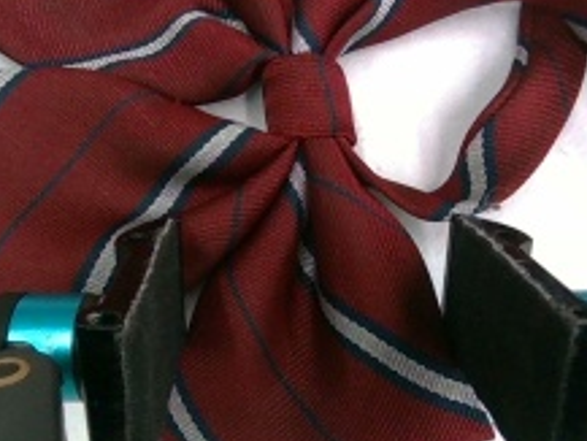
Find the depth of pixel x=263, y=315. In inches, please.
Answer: Roughly 4.0 in from the viewpoint.
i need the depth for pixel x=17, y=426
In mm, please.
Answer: Somewhere near 50 mm.
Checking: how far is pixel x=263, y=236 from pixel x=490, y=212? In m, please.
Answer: The distance is about 0.049 m.
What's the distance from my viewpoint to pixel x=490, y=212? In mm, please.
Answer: Pixel x=490, y=212 sits about 122 mm away.
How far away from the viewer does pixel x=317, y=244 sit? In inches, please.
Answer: It's roughly 4.1 in from the lens.
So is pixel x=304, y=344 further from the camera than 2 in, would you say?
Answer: Yes
